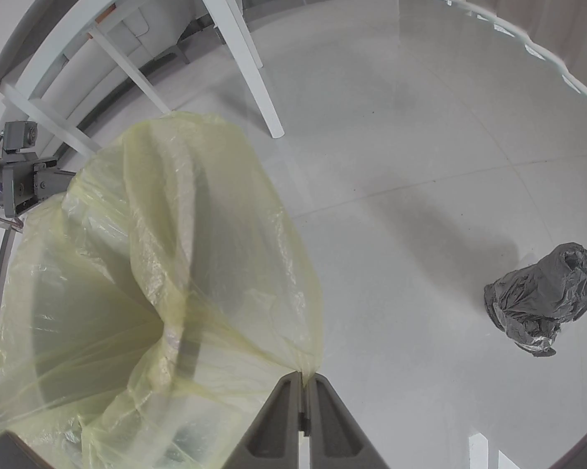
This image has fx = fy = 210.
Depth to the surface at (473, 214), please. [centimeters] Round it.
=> 27 cm.
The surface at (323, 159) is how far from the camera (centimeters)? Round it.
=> 37 cm.
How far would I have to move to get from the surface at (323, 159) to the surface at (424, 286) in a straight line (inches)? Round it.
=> 10 in.
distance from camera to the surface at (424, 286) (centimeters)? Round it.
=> 25 cm.
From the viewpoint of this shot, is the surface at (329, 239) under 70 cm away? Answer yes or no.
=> Yes.
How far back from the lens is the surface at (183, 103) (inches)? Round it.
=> 25 in.
